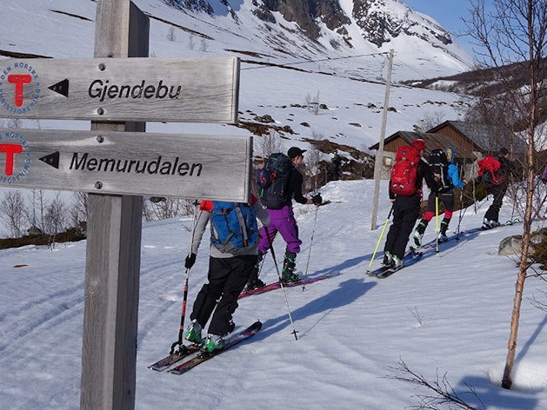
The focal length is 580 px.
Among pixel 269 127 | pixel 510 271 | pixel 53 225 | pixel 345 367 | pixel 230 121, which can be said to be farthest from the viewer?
pixel 269 127

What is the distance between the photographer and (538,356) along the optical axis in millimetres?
4953

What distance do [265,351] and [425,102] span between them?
70.5 m

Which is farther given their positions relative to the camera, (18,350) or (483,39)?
(18,350)

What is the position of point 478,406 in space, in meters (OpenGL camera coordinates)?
(1.50, -1.48, -4.23)

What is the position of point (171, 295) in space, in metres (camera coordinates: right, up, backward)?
(-1.38, -1.24, -8.20)

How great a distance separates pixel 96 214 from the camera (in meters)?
2.45

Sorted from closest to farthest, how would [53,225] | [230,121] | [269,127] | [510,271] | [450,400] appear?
[230,121], [450,400], [510,271], [53,225], [269,127]

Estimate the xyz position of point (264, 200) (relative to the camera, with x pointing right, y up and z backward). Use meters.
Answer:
(-0.11, 0.07, -8.25)

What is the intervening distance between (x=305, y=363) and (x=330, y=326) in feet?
4.05

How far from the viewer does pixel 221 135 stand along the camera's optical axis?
218cm

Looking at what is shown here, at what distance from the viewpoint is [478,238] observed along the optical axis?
1132 centimetres

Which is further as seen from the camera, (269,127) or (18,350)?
(269,127)

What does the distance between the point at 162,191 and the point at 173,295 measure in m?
6.10

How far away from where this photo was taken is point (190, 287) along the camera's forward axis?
866 cm

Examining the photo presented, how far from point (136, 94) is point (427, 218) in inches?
352

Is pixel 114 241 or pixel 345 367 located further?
pixel 345 367

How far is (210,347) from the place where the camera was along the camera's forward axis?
5.84 m

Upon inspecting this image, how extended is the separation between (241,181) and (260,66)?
77.9 m

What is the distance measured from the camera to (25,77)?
2.57 meters

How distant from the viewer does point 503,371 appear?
4.87 m

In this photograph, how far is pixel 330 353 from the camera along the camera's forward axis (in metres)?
5.80

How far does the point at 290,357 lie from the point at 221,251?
1246 mm
